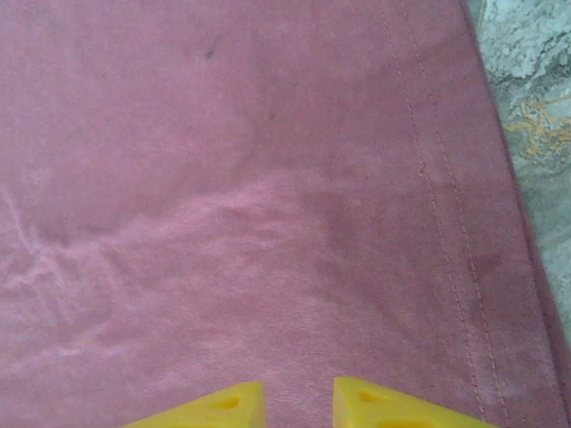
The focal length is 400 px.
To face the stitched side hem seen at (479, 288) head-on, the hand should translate 5.1 centimetres right and 1.3 centimetres up.
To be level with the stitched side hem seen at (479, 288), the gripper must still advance 2.8 centimetres.
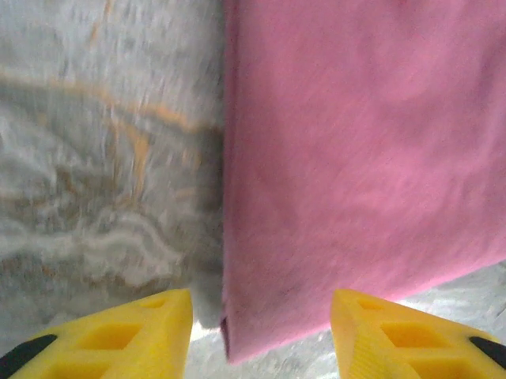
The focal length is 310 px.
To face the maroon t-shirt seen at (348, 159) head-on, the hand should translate 2.9 centimetres right and 3.6 centimetres up.
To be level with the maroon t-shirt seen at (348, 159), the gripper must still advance 3.0 centimetres.
